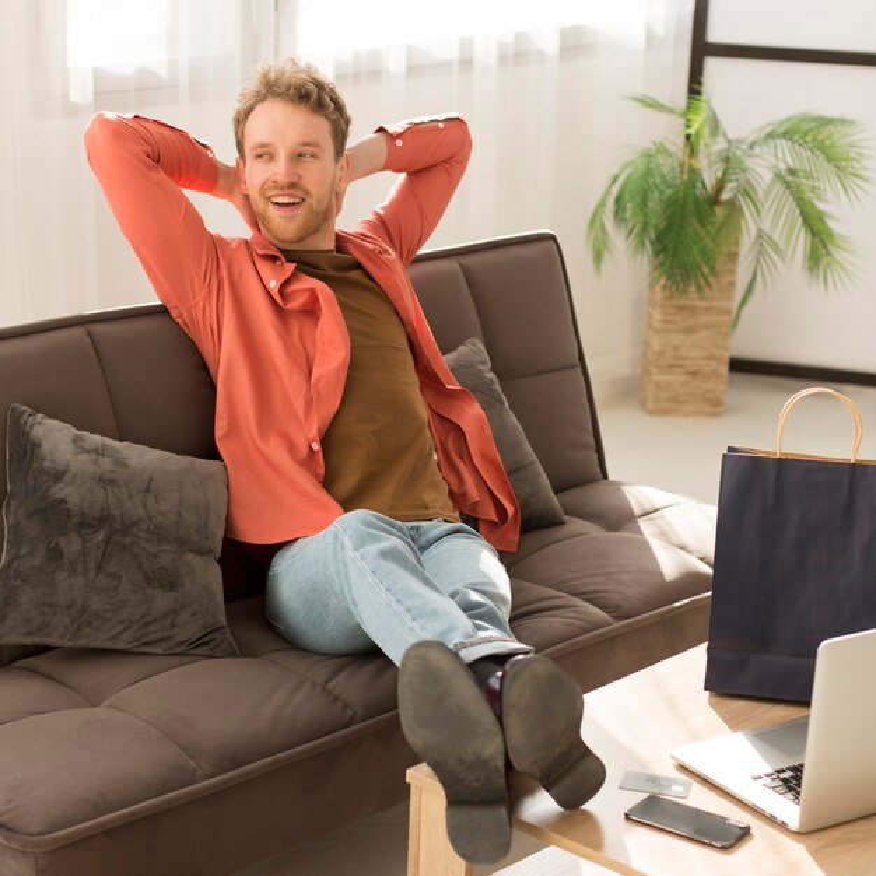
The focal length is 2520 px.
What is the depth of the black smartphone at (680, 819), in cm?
303.8
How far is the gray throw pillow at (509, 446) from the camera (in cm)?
429.7
